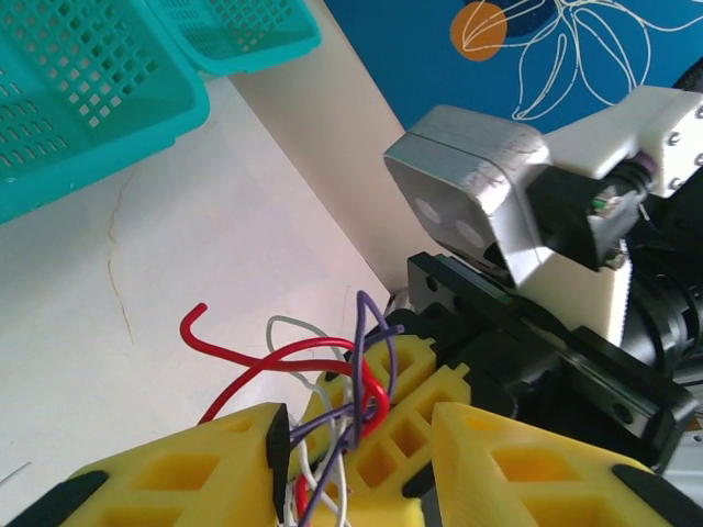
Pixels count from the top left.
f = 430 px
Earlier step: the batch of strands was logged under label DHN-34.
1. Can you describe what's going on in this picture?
A gripper with yellow fingers is over a white surface, with a tangle of red, purple and white wire-like strands between the fingers. Teal perforated baskets sit at the upper left, and silver and black machine parts are on the right. Behind them is a blue area with a white line drawing and an orange circle.
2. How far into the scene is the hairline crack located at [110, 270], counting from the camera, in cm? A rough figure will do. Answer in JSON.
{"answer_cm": 32}
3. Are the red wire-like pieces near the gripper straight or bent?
They are bent, with curves and a hooked end.
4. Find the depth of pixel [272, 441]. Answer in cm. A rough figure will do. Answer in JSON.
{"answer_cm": 8}
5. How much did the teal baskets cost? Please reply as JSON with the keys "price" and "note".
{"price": null, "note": "The photo can't show what the baskets cost."}
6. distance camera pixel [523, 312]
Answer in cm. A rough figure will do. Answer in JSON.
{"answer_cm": 14}
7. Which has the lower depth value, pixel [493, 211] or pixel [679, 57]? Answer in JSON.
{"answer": "pixel [493, 211]"}
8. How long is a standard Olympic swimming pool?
50 metres
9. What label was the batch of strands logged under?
The batch was logged under label DHN-34.
